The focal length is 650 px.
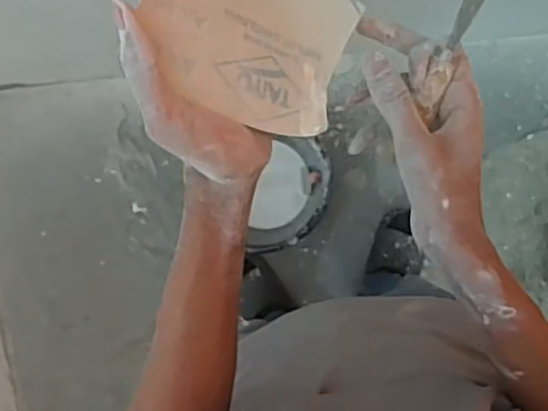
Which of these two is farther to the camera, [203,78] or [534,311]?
[534,311]

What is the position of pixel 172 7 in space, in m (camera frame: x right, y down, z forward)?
(-0.052, -0.103, 0.348)

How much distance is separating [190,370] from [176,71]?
0.19 metres

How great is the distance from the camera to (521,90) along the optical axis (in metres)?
1.49

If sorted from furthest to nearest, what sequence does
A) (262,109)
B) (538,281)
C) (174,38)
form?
(538,281) > (262,109) > (174,38)

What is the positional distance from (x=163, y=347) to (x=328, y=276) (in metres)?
1.09

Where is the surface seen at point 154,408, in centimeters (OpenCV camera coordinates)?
(-7.5, 13.0, 42.3)

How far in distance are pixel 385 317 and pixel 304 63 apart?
0.27m

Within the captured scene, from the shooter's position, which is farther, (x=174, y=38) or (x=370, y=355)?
(x=370, y=355)

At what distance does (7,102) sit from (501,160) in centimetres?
112.0

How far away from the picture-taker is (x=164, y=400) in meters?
0.42

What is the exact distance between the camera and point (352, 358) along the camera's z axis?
509mm

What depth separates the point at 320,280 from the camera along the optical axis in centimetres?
149.9

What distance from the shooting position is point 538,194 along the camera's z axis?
4.800ft

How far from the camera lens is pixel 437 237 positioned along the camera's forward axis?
0.41 metres

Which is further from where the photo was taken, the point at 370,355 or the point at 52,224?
the point at 52,224

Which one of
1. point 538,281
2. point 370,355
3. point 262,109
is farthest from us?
point 538,281

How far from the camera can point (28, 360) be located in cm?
154.2

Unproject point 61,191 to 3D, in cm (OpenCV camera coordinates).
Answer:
(-47.9, -3.1, 153.9)

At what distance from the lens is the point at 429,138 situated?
390 millimetres

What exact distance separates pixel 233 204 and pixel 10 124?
126.0 cm

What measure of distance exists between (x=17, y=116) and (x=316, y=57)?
1.26 meters

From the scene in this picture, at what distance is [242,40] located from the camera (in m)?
0.38
